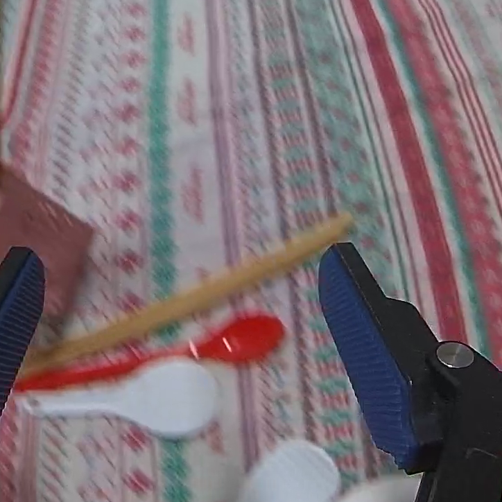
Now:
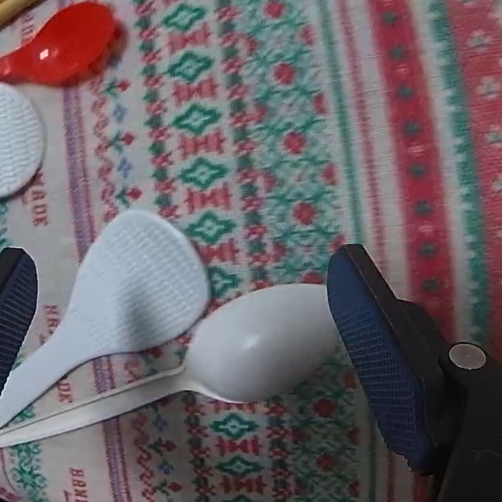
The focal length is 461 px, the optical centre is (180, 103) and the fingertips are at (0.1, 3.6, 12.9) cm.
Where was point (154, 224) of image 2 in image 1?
[303, 448]
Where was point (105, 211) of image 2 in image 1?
[268, 443]
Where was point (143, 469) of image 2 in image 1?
out of view
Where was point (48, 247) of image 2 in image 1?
[222, 466]
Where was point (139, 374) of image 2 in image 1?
out of view
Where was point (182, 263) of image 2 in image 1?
[323, 469]
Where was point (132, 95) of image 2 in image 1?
[289, 371]
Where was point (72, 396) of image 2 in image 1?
out of view
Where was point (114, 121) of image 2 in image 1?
[275, 387]
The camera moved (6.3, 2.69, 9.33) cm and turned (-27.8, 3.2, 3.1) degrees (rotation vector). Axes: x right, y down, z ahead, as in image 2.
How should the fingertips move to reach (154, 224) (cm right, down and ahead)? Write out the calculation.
Same point in image 1: (303, 448)
Lens distortion: too large to triangulate
Depth ≈ 14.1 cm
Right of the camera = (x − centre x) × depth / focal length = (154 − 180) × 14.1 / 461 = -0.8 cm
Down from the camera = (y − centre y) × depth / focal length = (224 − 103) × 14.1 / 461 = 3.7 cm
Offset = (right, down, depth) − fingertips = (-0.8, 3.7, 14.1) − (0.1, 3.6, 12.9) = (-0.9, 0.1, 1.2) cm
Between the fingers? maybe
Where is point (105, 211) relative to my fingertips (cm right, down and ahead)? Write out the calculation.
Same point in image 1: (268, 443)
Lens distortion: too large to triangulate
Depth ≈ 14.7 cm
Right of the camera ≈ -2.5 cm
Down from the camera ≈ 3.6 cm
Offset = (right, down, depth) − fingertips = (-2.5, 3.6, 14.7) − (0.1, 3.6, 12.9) = (-2.6, 0.0, 1.8) cm
Between the fingers? no
